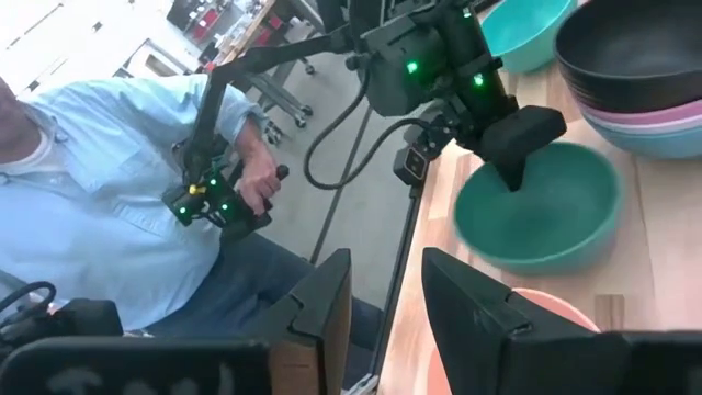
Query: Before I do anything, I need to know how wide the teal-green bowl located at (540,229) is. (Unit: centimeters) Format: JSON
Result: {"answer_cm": 15}
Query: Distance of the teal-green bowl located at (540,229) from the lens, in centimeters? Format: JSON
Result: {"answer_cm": 39}
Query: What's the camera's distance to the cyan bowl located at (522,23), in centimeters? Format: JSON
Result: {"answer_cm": 57}
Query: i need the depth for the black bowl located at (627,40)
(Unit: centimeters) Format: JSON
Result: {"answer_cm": 34}
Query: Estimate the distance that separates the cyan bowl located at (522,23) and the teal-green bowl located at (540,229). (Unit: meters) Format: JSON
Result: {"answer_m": 0.37}
